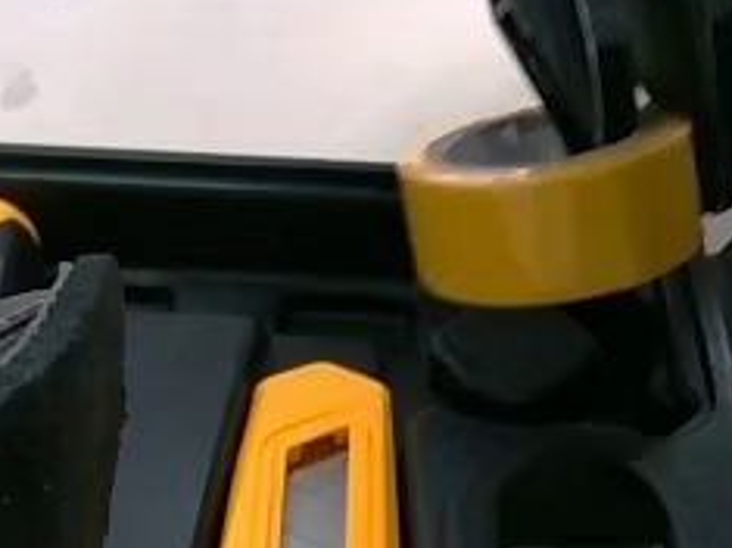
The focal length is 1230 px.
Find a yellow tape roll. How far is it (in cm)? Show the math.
Pixel: (518, 222)
Edges: (409, 226), (696, 187)
Apparent size = √((696 - 409)² + (226 - 187)²) = 290 px
Actual size ≈ 4.2 cm
Depth = focal length × actual size / apparent size = 1230 × 4.2 / 290 = 17.8 cm
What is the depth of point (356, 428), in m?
0.194
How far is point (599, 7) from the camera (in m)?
0.187
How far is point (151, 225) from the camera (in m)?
0.225
